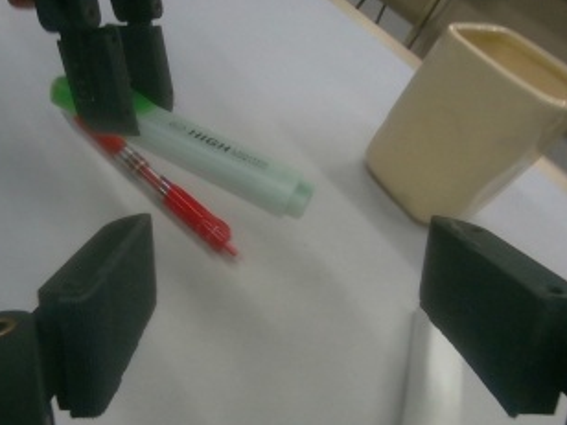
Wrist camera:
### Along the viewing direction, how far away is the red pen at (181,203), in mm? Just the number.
215

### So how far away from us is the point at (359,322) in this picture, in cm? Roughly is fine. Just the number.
22

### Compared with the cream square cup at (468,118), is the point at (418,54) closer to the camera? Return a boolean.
false

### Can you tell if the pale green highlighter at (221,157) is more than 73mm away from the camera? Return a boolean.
true

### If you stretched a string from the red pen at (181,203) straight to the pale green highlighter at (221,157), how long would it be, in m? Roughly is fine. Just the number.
0.06

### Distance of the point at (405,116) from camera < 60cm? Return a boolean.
true

